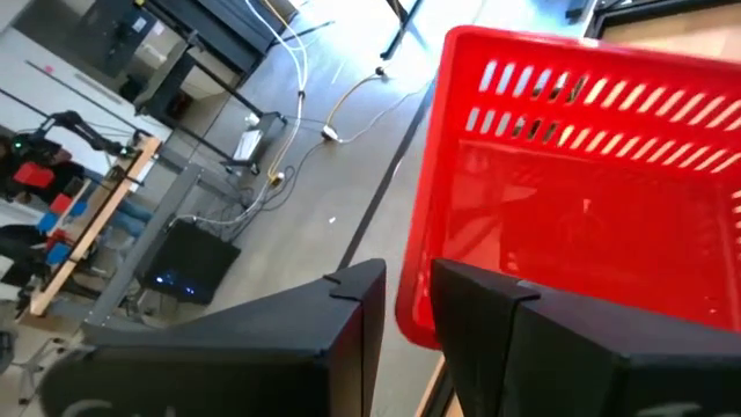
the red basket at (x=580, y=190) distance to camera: 22.7 centimeters
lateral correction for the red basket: right: 11.6 centimeters
